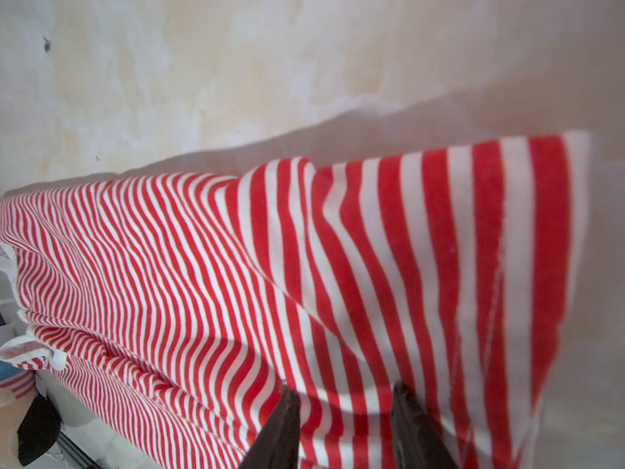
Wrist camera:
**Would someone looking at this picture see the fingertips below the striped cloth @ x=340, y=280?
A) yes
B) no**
A) yes

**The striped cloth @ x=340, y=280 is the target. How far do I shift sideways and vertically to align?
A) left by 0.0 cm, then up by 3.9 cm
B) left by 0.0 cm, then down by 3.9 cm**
A) left by 0.0 cm, then up by 3.9 cm

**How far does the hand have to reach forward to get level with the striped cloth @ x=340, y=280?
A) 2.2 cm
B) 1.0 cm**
B) 1.0 cm

